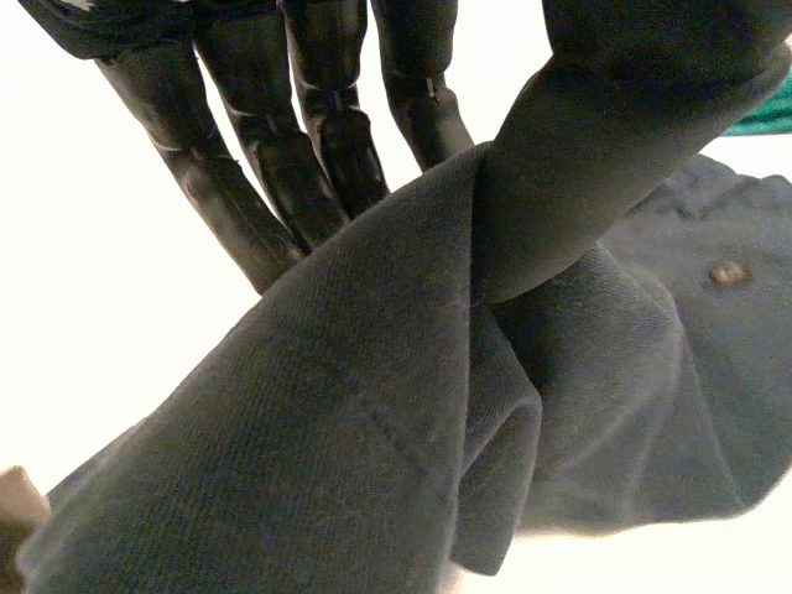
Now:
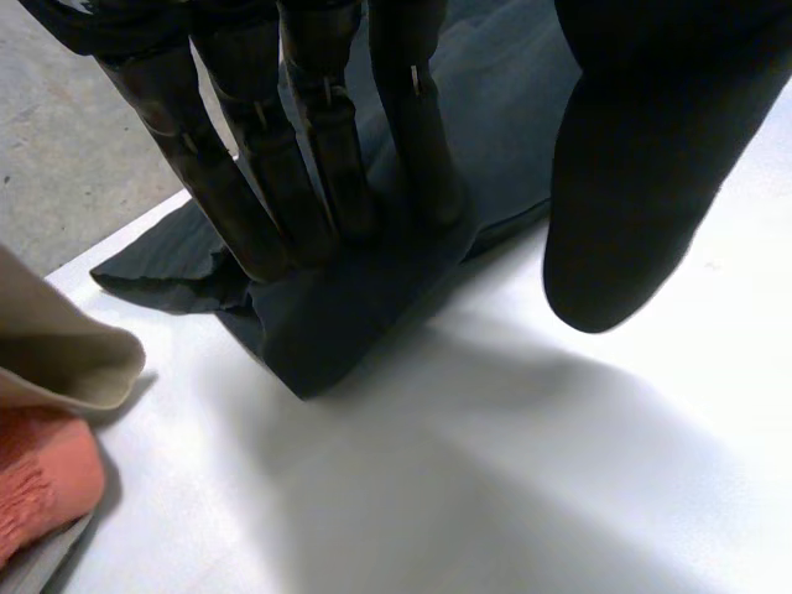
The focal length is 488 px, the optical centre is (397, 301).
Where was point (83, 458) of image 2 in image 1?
out of view
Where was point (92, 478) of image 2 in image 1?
out of view
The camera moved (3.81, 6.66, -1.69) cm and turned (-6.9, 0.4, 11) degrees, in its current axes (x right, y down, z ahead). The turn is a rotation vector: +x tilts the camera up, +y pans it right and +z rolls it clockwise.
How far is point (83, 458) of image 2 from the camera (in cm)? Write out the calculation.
Same point in image 1: out of view, so can't triangulate
Depth by eye ≈ 16.7 cm
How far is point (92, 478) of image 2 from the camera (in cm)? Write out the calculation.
Same point in image 1: out of view, so can't triangulate
Depth by eye ≈ 16.3 cm
